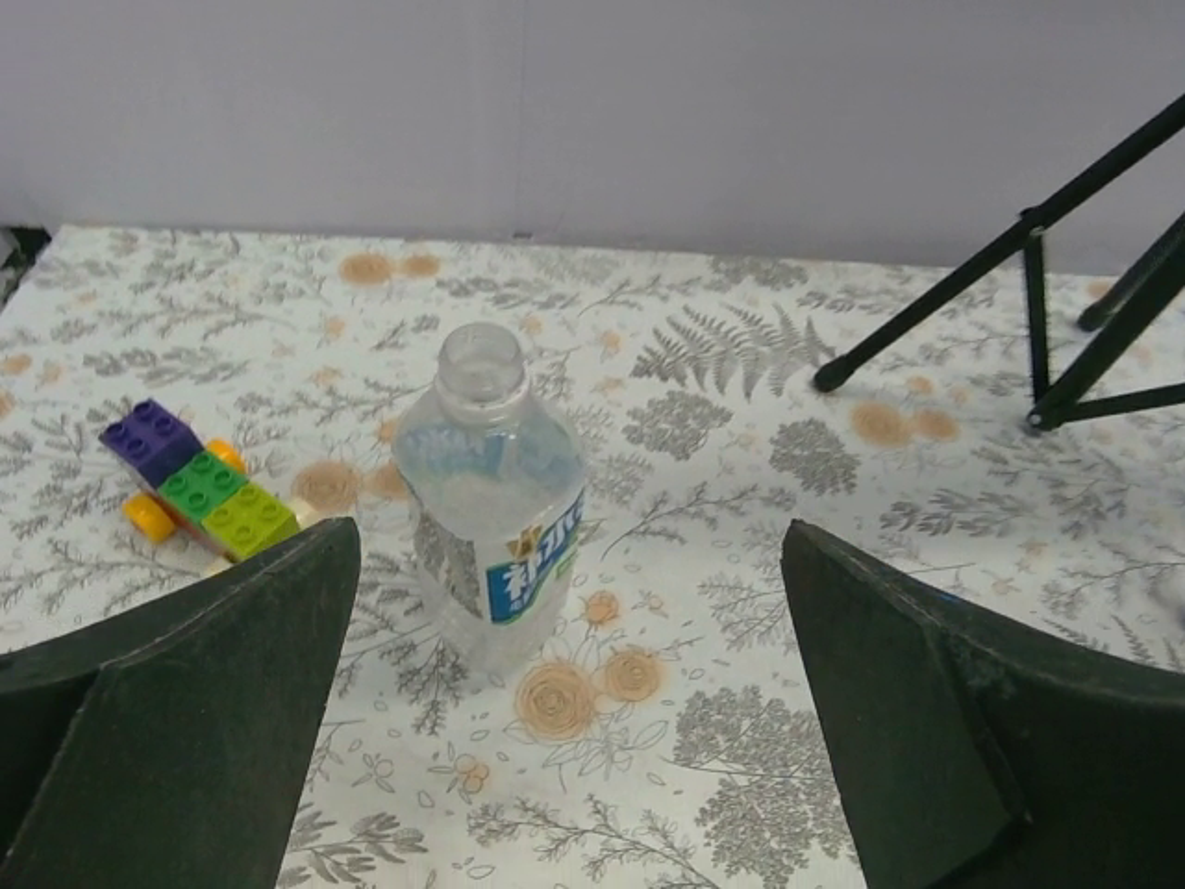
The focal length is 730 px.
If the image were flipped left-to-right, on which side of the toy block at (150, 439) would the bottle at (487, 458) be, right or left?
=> Left
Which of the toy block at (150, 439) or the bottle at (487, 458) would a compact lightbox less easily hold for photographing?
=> The bottle
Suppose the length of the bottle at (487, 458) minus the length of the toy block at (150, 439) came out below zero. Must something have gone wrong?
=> Yes
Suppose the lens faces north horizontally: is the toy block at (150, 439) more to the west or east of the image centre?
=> West
